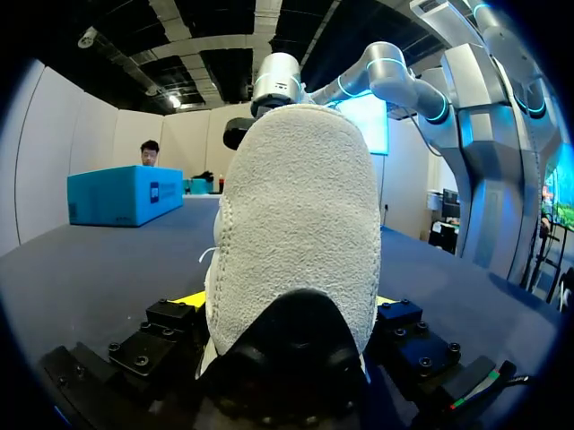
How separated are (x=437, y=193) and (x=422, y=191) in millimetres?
243

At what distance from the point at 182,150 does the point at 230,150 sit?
2.488 feet

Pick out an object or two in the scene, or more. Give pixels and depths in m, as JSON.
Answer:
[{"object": "shoe", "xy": [295, 234], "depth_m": 0.057}]

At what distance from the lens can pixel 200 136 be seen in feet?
7.365

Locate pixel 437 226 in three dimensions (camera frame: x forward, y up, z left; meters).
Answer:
(1.891, -0.086, -1.979)

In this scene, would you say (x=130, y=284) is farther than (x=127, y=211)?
No

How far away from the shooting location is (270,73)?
0.987ft

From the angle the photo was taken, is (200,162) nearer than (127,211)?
No

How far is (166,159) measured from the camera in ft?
7.520

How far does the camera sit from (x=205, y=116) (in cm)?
219.1

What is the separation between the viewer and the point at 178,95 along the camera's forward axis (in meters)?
3.851

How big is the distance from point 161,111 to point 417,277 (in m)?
6.037

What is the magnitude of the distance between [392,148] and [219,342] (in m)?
2.785

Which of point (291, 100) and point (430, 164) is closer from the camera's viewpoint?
point (291, 100)

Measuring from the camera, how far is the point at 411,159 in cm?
219.2

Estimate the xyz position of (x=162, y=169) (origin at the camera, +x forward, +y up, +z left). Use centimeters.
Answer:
(46.5, 14.8, 36.4)

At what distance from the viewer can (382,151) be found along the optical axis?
1427 millimetres

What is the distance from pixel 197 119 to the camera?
2200 millimetres
